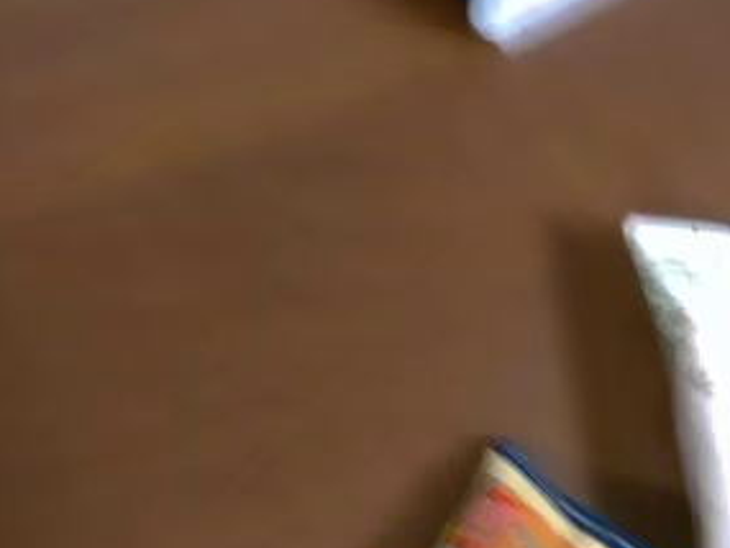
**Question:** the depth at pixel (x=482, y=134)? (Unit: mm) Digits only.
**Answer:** 381

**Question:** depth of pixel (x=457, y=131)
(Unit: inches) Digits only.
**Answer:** 15.0

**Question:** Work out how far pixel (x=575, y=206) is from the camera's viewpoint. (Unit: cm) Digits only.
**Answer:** 37.3

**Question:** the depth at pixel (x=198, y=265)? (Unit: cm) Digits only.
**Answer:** 35.8

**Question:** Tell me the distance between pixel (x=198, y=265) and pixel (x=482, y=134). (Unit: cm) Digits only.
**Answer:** 14.0

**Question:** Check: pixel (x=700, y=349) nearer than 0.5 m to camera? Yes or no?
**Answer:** Yes.

